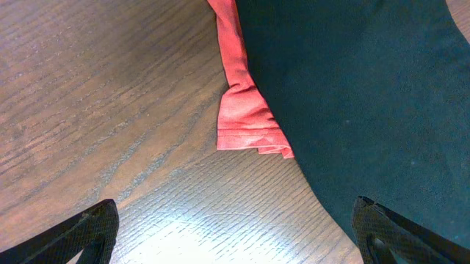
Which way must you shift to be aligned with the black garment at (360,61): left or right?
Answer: right
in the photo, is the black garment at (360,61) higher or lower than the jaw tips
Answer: higher
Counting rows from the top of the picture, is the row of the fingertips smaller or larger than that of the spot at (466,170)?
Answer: larger
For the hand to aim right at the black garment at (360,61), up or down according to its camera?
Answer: up
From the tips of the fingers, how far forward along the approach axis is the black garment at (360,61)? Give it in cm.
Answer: 17.6 centimetres
